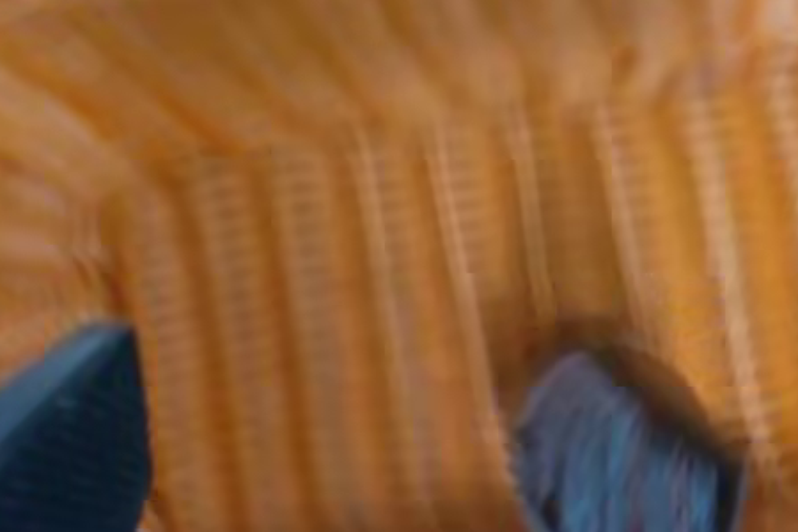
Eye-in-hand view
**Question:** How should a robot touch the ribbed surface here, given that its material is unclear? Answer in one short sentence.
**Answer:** Approach it slowly and press lightly, so the ridges aren't crushed or snagged.

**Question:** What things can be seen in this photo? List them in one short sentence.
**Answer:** There is a blurry orange-brown ribbed surface, a dark blue gripper finger at the left, and a rounded blue-grey shape at the lower right.

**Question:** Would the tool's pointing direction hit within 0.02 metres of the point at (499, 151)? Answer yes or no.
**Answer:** no

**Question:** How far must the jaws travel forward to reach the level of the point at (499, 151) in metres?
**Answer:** Around 0.167 metres forward.

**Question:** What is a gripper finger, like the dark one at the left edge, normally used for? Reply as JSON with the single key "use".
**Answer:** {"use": "gripping and holding objects"}

